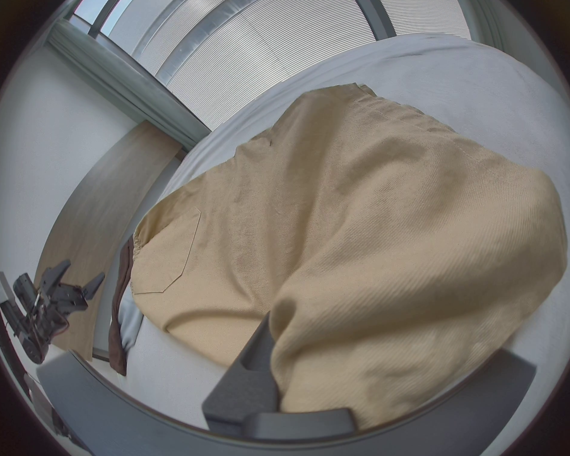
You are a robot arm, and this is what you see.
pixel column 163, row 112 ↔ pixel column 277, row 115 distance (inches) ... 43.9
estimated depth of pixel column 194, row 108 (inches) ... 34.6
measured depth of pixel column 258, row 239 (inches) ... 5.7
distance from pixel column 194, row 108 to pixel column 250, row 261 (inches) ... 52.4
distance from camera to pixel column 250, row 261 (inches) ... 5.5
